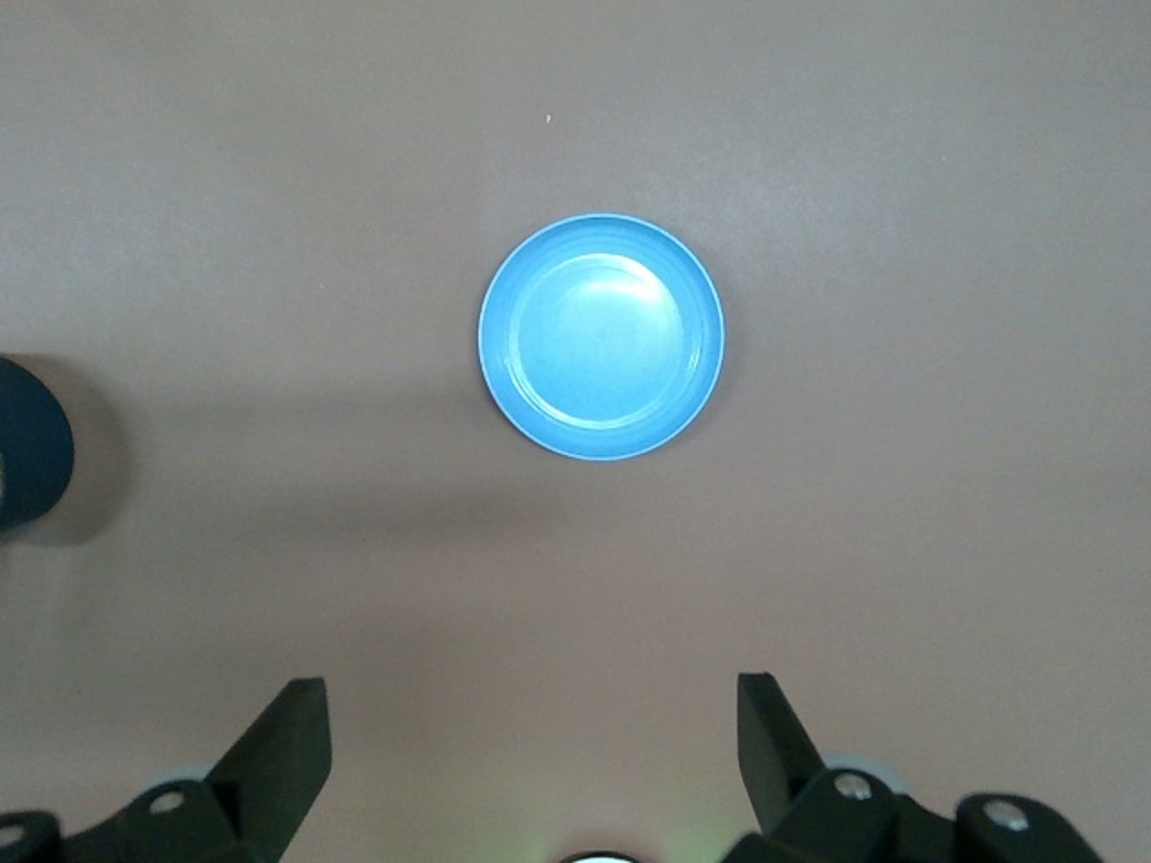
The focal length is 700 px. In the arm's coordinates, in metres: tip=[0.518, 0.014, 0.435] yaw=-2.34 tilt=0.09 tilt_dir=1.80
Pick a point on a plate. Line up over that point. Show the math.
Plate: pixel (601, 315)
Spot straight below the gripper: (586, 407)
Gap right in the image ~ 0.013 m
Gap up in the image ~ 0.076 m
Image right, in the arm's axes = (cos(yaw), sin(yaw)) = (cos(-2.34), sin(-2.34)) = (-0.696, -0.718)
Image up, in the arm's axes = (-sin(yaw), cos(yaw)) = (0.718, -0.696)
Move = gap right * image right + gap up * image up = 0.013 * (-0.696, -0.718) + 0.076 * (0.718, -0.696) = (0.046, -0.062) m
Goal = tip + move = (0.518, 0.014) + (0.046, -0.062) = (0.564, -0.048) m
Distance to move = sqrt(0.046**2 + (-0.062)**2) = 0.077 m
Lined up to begin with (within 0.02 m)? 0.077 >= 0.02, so no
